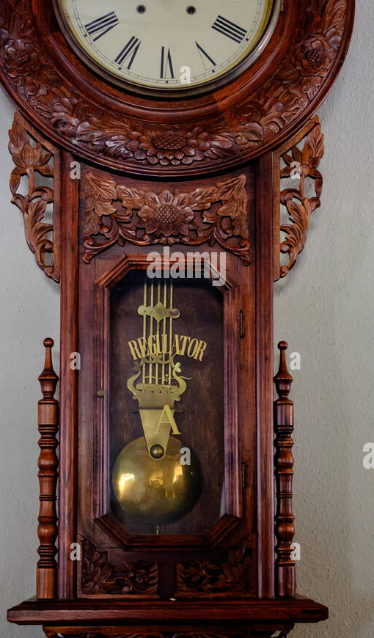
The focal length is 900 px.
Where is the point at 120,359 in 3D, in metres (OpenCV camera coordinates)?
(-0.11, 0.07, 1.50)

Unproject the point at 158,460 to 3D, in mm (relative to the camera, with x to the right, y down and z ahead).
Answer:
(-47, 232, 1474)

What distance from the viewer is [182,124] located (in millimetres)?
1536

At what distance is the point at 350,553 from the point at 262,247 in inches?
22.0

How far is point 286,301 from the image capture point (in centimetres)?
161

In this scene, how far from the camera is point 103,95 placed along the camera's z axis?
1535 millimetres

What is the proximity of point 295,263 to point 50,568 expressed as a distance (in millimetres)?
668

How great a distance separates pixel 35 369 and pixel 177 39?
627 mm

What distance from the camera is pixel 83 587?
4.76 ft

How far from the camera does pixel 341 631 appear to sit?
1571 mm

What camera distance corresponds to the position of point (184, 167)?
1.52 m

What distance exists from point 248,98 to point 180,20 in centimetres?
18

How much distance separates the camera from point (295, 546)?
1.57 metres

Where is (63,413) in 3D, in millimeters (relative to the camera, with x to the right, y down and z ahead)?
(-203, 156, 1479)

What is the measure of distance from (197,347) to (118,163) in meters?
0.34

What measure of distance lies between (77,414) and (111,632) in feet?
1.13

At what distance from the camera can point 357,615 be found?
1.57m

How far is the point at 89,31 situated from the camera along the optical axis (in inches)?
60.7
